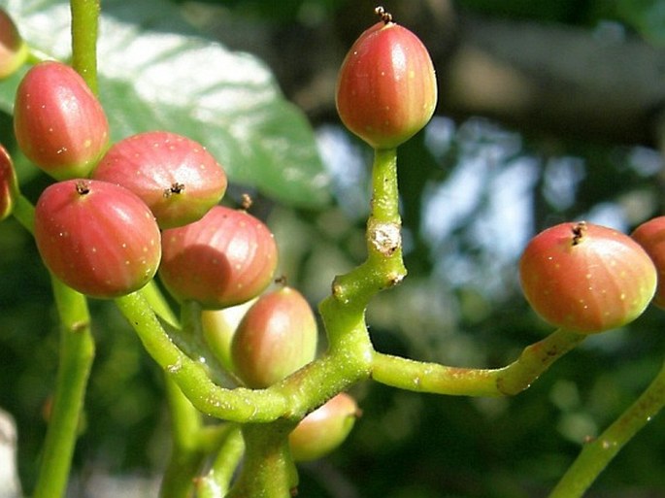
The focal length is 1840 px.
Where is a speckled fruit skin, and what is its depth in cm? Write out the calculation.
Location: (166, 175)
Edge pixels: (106, 152), (222, 196)
Apparent span = √((222 - 106)² + (196 - 152)²) = 124 px
Physical span ≈ 1.2 cm
Distance from the camera = focal length × physical span / apparent span = 1840 × 1.2 / 124 = 17.8 cm
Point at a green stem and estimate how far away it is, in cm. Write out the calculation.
Location: (475, 376)
Edge pixels: (372, 378), (583, 337)
Apparent span = √((583 - 372)² + (378 - 337)²) = 215 px
Physical span ≈ 2.0 cm
Distance from the camera = focal length × physical span / apparent span = 1840 × 2.0 / 215 = 17.1 cm
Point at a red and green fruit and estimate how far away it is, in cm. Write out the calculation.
Location: (386, 85)
Edge pixels: (382, 148), (388, 15)
Apparent span = √((388 - 382)² + (148 - 15)²) = 133 px
Physical span ≈ 1.2 cm
Distance from the camera = focal length × physical span / apparent span = 1840 × 1.2 / 133 = 16.6 cm
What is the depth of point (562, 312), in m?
0.167
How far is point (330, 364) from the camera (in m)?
0.176
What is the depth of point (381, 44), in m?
0.172
